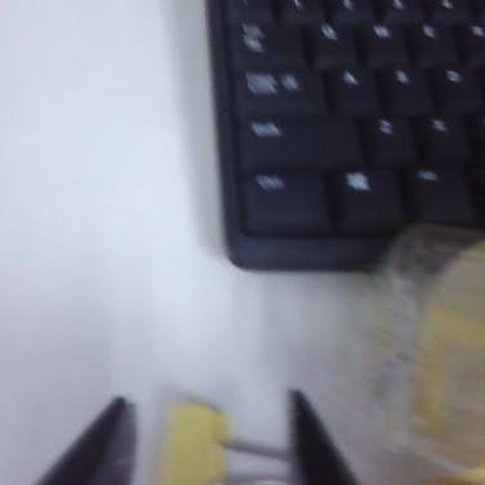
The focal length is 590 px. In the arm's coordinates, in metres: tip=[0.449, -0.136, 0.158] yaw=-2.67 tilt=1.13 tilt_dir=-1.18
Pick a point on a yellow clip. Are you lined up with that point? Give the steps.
Yellow clip: pixel (199, 429)
Spot straight below the gripper: (183, 479)
Error right in the picture ≈ 0.003 m
Error up in the picture ≈ 0.012 m
Picture right, in the arm's axes = (cos(yaw), sin(yaw)) = (cos(-2.67), sin(-2.67)) = (-0.891, -0.454)
Picture up, in the arm's axes = (-sin(yaw), cos(yaw)) = (0.454, -0.891)
Move = error right · picture right + error up · picture up = 0.003 · (-0.891, -0.454) + 0.012 · (0.454, -0.891) = (0.003, -0.012) m
Goal = tip + move = (0.449, -0.136) + (0.003, -0.012) = (0.452, -0.148) m
Distance to move = √(0.003² + (-0.012)²) = 0.012 m
Lined up (within 0.02 m)? 0.012 < 0.02, so yes
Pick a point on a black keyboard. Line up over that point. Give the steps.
Black keyboard: pixel (470, 75)
Spot straight below the gripper: (183, 479)
Error right in the picture ≈ 0.085 m
Error up in the picture ≈ 0.124 m
Picture right, in the arm's axes = (cos(yaw), sin(yaw)) = (cos(-2.67), sin(-2.67)) = (-0.891, -0.454)
Picture up, in the arm's axes = (-sin(yaw), cos(yaw)) = (0.454, -0.891)
Move = error right · picture right + error up · picture up = 0.085 · (-0.891, -0.454) + 0.124 · (0.454, -0.891) = (-0.019, -0.149) m
Goal = tip + move = (0.449, -0.136) + (-0.019, -0.149) = (0.430, -0.285) m
Distance to move = √((-0.019)² + (-0.149)²) = 0.150 m
Lined up before moving (within 0.02 m)? 0.150 ≥ 0.02, so no
